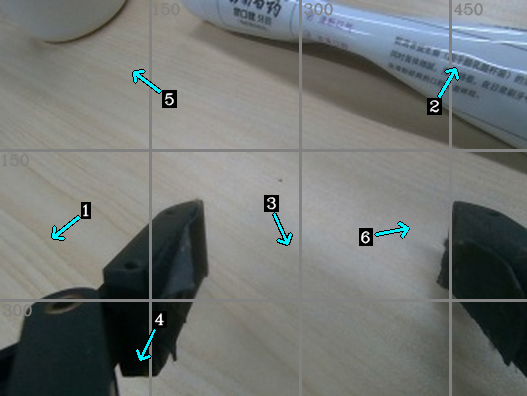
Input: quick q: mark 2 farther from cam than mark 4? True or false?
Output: true
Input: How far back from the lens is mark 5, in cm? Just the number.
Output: 19.0
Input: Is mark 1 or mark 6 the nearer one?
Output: mark 6
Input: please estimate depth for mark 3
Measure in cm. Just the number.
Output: 12.7
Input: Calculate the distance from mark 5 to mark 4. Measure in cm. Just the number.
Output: 15.9
